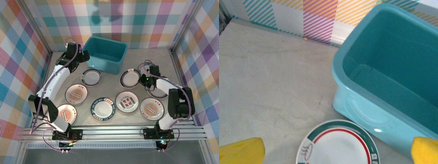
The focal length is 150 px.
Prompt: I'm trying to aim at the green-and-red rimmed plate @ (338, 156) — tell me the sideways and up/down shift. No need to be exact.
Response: Right by 0.00 metres, down by 0.21 metres

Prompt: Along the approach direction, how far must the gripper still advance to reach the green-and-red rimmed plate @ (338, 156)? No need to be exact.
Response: 0.16 metres

